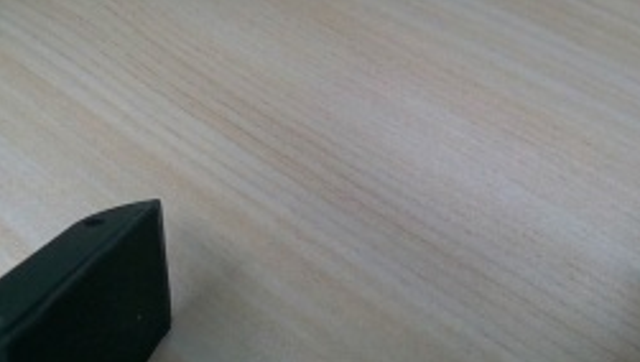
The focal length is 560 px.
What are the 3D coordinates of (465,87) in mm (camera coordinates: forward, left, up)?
(121, -32, 21)

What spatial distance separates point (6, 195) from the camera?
0.118m

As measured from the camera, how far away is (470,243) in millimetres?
105

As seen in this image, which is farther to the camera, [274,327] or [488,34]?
[488,34]

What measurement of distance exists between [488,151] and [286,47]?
2.05 inches

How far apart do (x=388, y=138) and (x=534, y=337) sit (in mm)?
48

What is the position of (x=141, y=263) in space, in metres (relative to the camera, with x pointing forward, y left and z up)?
(0.078, 0.024, -0.011)

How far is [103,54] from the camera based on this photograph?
13.3cm

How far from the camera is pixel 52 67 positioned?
0.433 ft

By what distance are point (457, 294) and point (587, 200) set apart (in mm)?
33

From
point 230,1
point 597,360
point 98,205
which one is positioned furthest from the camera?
point 230,1

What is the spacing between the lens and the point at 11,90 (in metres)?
0.130

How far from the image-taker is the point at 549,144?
11.3 centimetres

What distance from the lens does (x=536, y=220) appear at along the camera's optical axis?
105 mm

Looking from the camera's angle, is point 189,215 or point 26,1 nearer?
point 189,215

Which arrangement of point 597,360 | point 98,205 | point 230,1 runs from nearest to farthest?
point 597,360 → point 98,205 → point 230,1

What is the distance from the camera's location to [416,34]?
128mm

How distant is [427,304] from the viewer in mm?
100

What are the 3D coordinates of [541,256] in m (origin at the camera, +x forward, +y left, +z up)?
(0.102, -0.042, -0.014)

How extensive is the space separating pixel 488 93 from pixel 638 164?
3.5 centimetres

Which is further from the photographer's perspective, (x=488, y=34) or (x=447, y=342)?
(x=488, y=34)

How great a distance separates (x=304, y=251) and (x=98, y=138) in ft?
0.170

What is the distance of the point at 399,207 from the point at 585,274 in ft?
0.122
